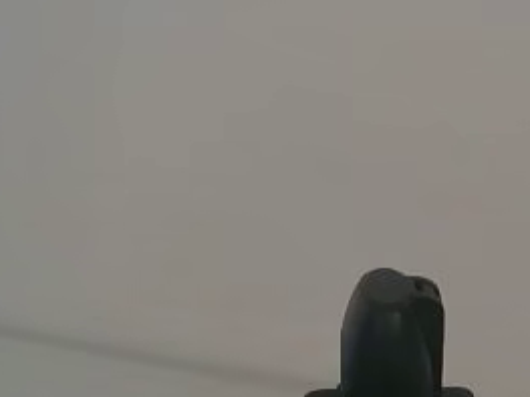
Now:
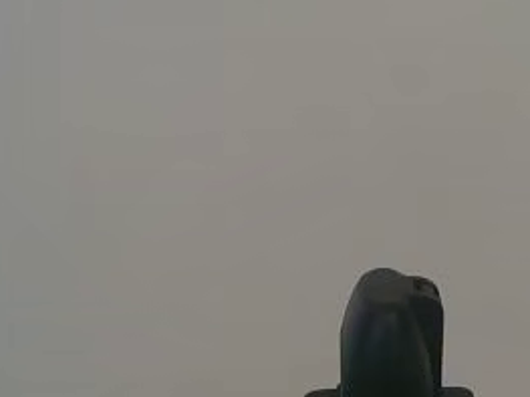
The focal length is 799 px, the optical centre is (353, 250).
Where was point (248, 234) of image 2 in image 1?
[127, 84]
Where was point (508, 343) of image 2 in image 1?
[350, 207]
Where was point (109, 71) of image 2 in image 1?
out of view
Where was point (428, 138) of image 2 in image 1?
[306, 14]
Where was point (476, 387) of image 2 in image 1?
[317, 245]
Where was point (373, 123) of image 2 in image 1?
out of view
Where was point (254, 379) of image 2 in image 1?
[112, 225]
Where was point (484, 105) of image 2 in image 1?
out of view
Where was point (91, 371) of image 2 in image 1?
out of view
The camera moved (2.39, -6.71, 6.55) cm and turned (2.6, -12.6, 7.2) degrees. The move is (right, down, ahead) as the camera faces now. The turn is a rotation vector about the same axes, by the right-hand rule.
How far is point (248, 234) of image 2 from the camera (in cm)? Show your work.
Match in image 1: (127, 84)
Lens distortion: small
Without the rotation = (127, 84) rotated by (-2.6, 12.6, -7.2) degrees = (293, 145)
Shift in y = 145 - 234 = -89 px
Pixels from centre = 145 - 250 = -105 px
Depth = (focal length * move down - pixels from centre * move ahead) / shift = (799 * (-6.71) - (-105) * 6.55) / (-89) = (-5361.29 - (-687.75)) / (-89) = -4673.54 / (-89) = 52.5 cm
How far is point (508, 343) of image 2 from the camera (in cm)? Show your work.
Match in image 1: (350, 207)
Lens distortion: small
Without the rotation = (350, 207) rotated by (-2.6, 12.6, -7.2) degrees = (525, 232)
Shift in y = 232 - 343 = -111 px
Pixels from centre = 232 - 250 = -18 px
Depth = (focal length * move down - pixels from centre * move ahead) / shift = (799 * (-6.71) - (-18) * 6.55) / (-111) = (-5361.29 - (-117.9)) / (-111) = -5243.39 / (-111) = 47.2 cm
